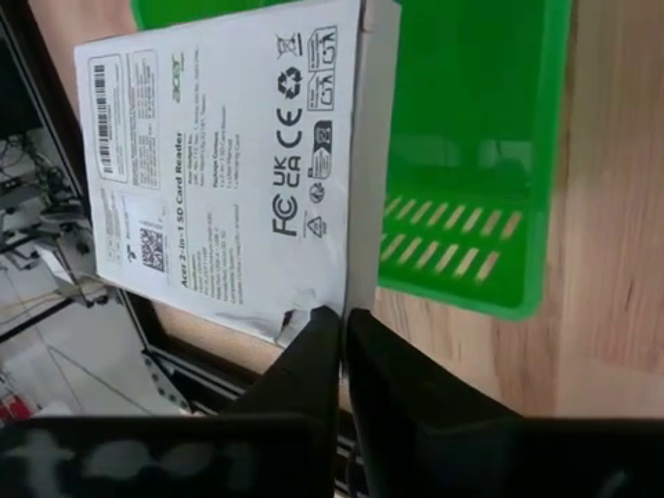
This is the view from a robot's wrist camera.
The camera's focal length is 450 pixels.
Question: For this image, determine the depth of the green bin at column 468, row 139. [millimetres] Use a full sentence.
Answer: The estimated depth of the green bin at column 468, row 139 from the camera is 174 mm.

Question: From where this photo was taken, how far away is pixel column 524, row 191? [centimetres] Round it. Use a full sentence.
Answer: The z-distance from the camera to pixel column 524, row 191 is 17 cm.

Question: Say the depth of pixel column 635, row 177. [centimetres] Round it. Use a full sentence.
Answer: Pixel column 635, row 177 appears at a camera distance of 15 cm.

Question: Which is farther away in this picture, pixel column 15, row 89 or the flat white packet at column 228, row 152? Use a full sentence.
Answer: Of the pair pixel column 15, row 89 and the flat white packet at column 228, row 152, the one farther out is pixel column 15, row 89.

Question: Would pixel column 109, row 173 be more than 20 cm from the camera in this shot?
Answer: no

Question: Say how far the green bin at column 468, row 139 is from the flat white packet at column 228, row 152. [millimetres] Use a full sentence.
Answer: From the green bin at column 468, row 139 to the flat white packet at column 228, row 152 it is 99 mm.

